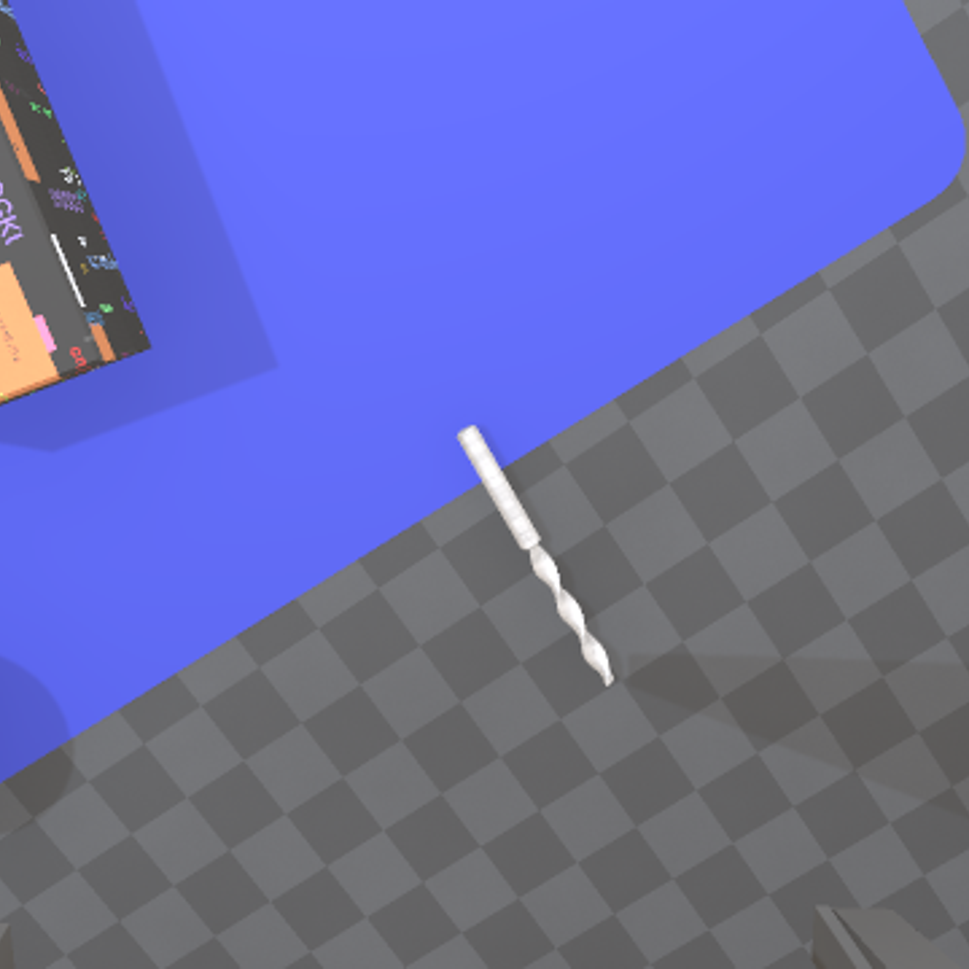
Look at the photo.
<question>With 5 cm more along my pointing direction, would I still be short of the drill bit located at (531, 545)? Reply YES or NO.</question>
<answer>YES.</answer>
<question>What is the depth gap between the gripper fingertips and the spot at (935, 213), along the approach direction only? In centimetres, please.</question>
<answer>12.0 cm.</answer>
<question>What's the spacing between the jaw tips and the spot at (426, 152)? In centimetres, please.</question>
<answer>15.0 cm.</answer>
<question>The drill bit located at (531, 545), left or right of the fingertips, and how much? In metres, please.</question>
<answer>Right by 0.027 m.</answer>
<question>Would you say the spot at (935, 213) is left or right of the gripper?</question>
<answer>Right.</answer>
